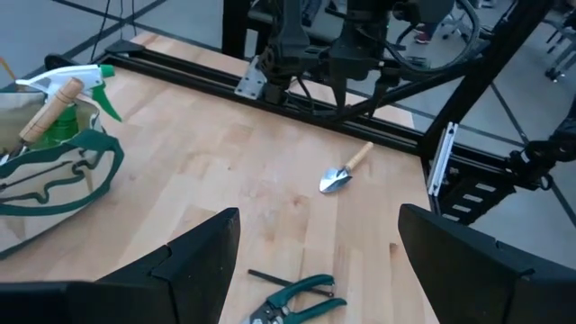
If y counts upward from the bottom of the image, does max(y of the trowel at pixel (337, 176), y of the wooden handle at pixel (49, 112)) equal the y of the trowel? No
If a flash went off at the camera, which object would its light reach first, the spray bottle at pixel (91, 75) or the trowel? The spray bottle
To nest the spray bottle at pixel (91, 75) onto the trowel, which horizontal direction must the spray bottle at pixel (91, 75) move as the camera sees it: left or right? Right
To help someone find the spray bottle at pixel (91, 75), should I tell them to look right of the trowel in the image? No
Which word, right or left, makes 'the wooden handle is not to the ___ of the gripper' true from the camera's view? Right
Where should a robot be, right or left of the wooden handle, to pull it away from the side edge of the picture it's nearest? Right
